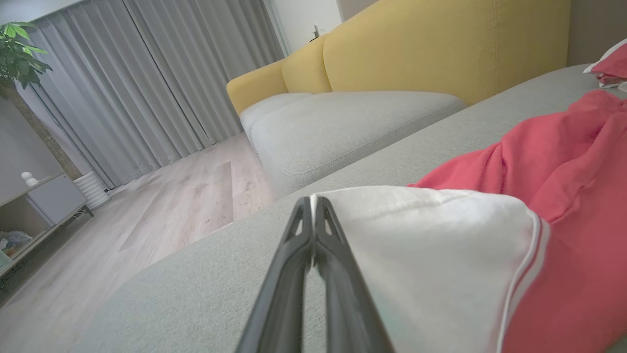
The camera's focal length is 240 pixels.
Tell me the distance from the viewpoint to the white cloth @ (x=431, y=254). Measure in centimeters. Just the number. 11.9
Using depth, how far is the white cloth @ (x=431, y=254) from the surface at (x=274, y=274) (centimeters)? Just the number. 8.7
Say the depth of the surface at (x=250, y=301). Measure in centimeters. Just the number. 22.1
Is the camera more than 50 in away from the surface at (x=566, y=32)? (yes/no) no
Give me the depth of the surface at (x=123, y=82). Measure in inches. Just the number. 112.2
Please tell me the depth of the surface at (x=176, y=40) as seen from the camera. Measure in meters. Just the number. 2.891
